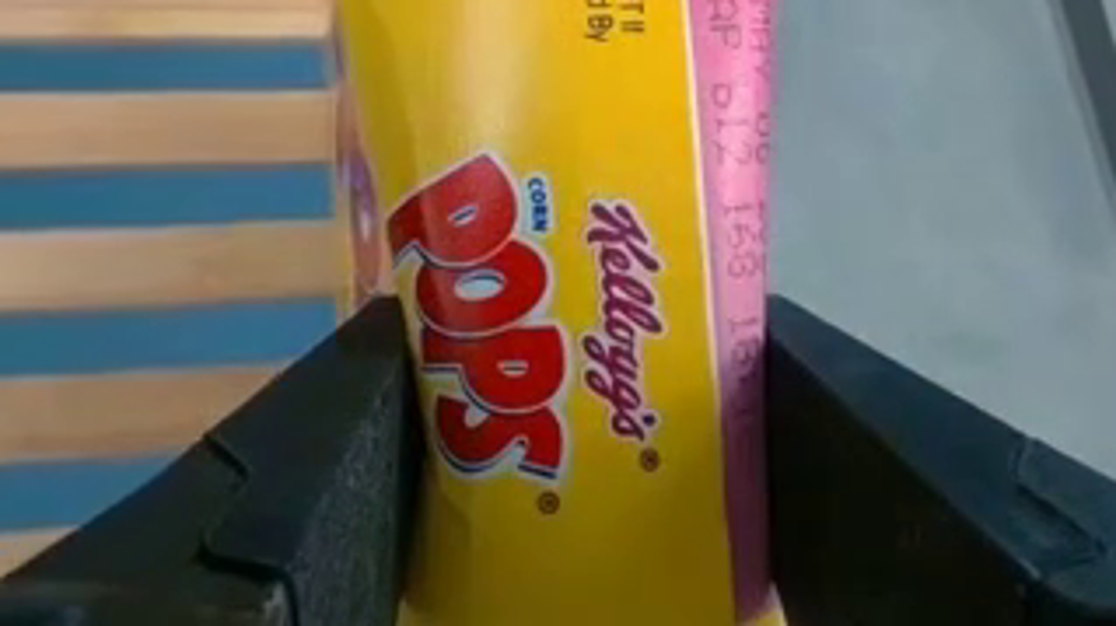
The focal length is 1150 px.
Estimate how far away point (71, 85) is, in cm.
23.0
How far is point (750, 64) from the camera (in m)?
0.10
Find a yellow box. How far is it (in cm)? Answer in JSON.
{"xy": [554, 173], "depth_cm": 9.2}
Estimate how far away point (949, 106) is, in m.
1.56
